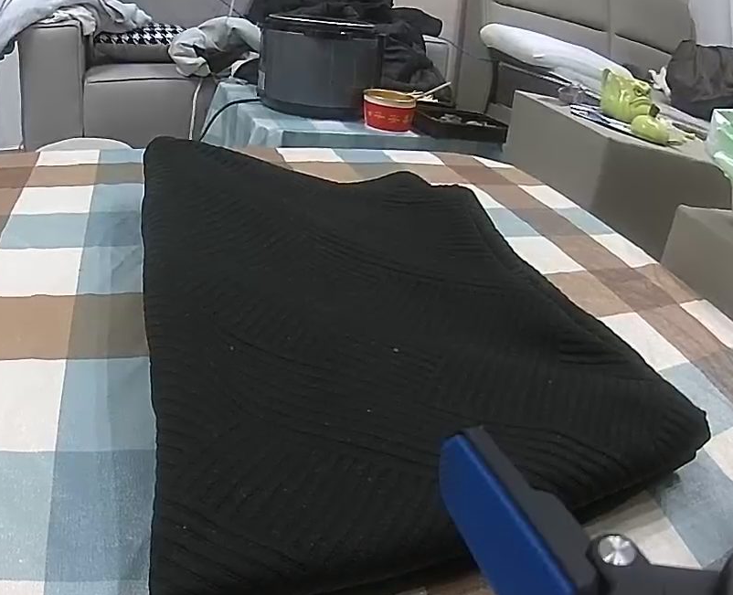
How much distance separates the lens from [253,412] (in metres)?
0.248

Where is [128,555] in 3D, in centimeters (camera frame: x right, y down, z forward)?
(-9.3, 11.0, 20.4)

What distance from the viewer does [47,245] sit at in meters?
0.416

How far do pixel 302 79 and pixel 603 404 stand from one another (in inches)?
51.88

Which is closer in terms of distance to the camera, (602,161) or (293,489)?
(293,489)

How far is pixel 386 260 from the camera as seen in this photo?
0.420 m

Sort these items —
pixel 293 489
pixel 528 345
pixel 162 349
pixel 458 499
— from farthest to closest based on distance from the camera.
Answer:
pixel 528 345 → pixel 162 349 → pixel 293 489 → pixel 458 499

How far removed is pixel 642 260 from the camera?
611 mm

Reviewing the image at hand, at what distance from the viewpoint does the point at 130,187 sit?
21.73 inches

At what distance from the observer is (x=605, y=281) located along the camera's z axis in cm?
53.7

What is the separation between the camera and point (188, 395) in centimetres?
24.7

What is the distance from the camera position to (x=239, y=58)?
180.9cm

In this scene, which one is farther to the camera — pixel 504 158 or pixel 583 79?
pixel 583 79

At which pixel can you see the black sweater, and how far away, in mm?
(368, 368), 298 mm

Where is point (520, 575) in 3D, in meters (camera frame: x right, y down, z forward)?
(0.028, 0.044, 0.082)

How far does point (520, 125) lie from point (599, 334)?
1106 mm

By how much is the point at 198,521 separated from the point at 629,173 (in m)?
1.064

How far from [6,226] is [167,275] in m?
0.227
